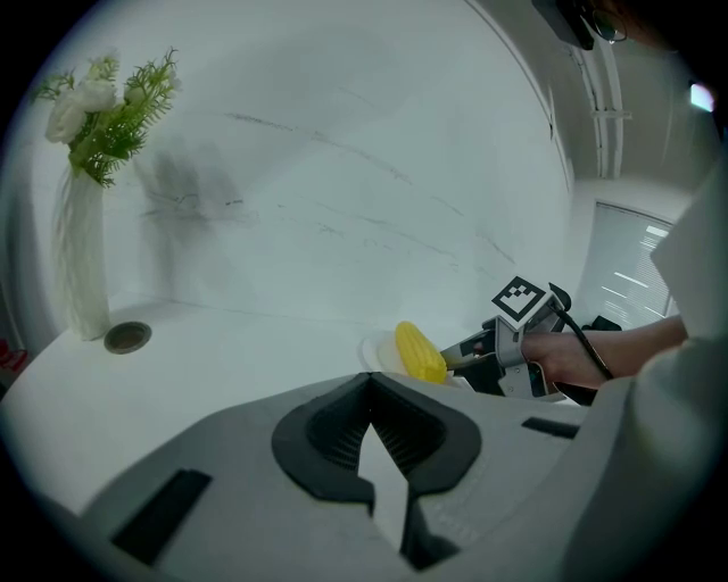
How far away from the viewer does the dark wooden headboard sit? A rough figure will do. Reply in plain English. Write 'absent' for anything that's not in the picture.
absent
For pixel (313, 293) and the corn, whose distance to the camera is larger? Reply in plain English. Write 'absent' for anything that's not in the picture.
Between pixel (313, 293) and the corn, the object deeper in the scene is pixel (313, 293).
